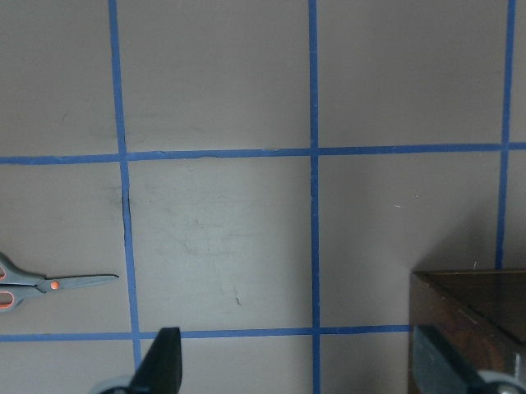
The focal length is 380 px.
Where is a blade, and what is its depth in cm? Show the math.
Position in the image: (55, 283)
Edge pixels: (36, 287), (117, 275)
Size in the image = sqrt((117 - 36)^2 + (287 - 275)^2) = 82 px
Actual size: about 10.3 cm
Distance = focal length * actual size / size in the image = 380 * 10.3 / 82 = 47.7 cm
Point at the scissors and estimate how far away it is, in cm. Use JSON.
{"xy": [20, 285], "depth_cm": 47.6}
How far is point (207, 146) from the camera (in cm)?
45.3
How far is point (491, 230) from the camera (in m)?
0.473
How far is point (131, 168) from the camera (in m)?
0.456
